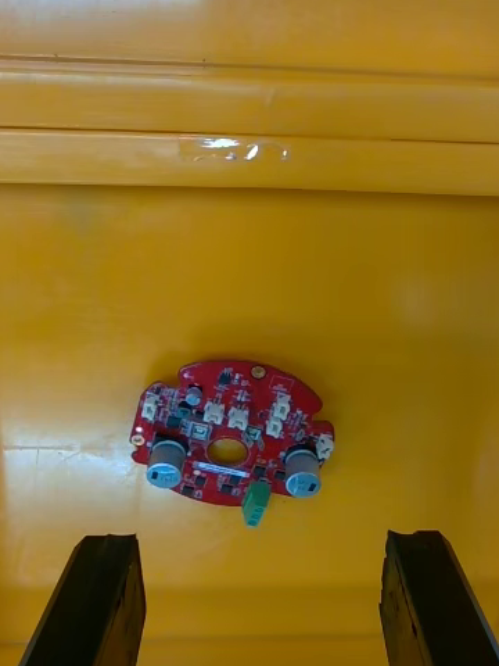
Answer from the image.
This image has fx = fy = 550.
**Measure the straight-line distance from the surface at [169, 169] to the surface at [336, 171]. A rough figure will do.**
2 inches

**Tell me: the surface at [336, 171] or the surface at [349, 468], which is nearer the camera?**
the surface at [336, 171]

**Depth of the surface at [445, 6] from the viewer? A rough figure will do.**
8 inches

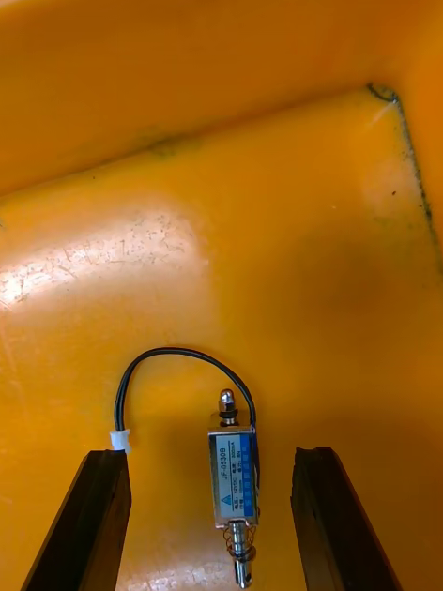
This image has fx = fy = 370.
**Measure the straight-line distance from the surface at [261, 577] to the surface at [343, 241]. A rough figure will do.**
5 inches

**Tell me: the surface at [135, 227] or the surface at [58, 103], which is nearer the camera?**
the surface at [58, 103]

**Depth of the surface at [201, 575] from the viewer? A rough figure will do.**
5 inches

